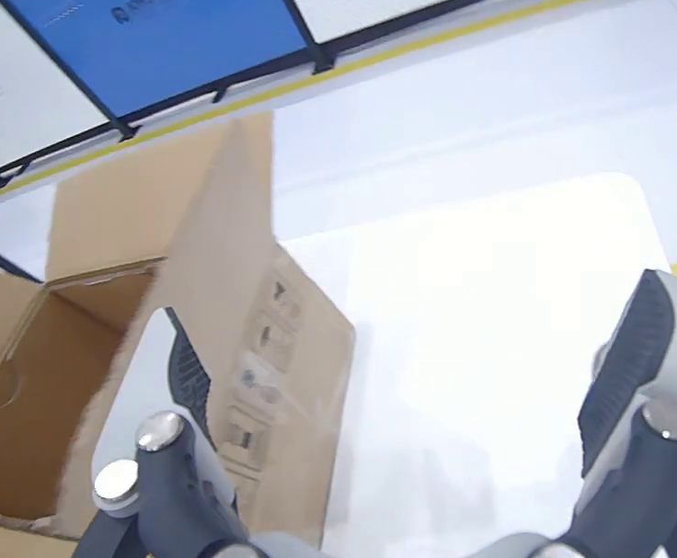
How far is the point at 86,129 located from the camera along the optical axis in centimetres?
311.8

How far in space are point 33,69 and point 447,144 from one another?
2601 mm

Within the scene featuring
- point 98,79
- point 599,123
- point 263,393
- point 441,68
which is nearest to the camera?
point 263,393

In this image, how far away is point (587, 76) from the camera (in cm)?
145.0

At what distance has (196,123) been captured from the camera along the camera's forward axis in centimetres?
263.5

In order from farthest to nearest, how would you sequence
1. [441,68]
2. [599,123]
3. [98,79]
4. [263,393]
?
1. [98,79]
2. [441,68]
3. [599,123]
4. [263,393]

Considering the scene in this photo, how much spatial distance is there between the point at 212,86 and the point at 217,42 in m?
0.295

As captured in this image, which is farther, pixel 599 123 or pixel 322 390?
pixel 599 123

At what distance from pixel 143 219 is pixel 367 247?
0.790ft

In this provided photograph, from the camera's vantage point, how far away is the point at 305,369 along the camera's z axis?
0.402m

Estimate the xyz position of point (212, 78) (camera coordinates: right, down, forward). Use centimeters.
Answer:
(-75.9, -114.7, 272.0)

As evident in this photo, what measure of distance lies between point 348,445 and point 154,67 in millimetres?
2884

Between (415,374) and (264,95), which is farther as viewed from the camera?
(264,95)

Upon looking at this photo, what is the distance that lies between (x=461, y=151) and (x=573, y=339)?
126.9cm

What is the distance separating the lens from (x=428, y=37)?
82.46 inches

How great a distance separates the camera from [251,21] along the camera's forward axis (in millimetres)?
2377

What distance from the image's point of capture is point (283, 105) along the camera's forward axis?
7.566 ft

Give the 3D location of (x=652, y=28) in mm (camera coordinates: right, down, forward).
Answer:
(1166, -941, 1443)

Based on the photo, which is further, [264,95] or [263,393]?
[264,95]

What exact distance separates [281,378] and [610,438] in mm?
314

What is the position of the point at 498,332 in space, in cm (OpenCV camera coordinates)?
(14.8, 5.8, 41.3)

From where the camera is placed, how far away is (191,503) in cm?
7.5

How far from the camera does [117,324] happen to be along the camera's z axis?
56.6 cm
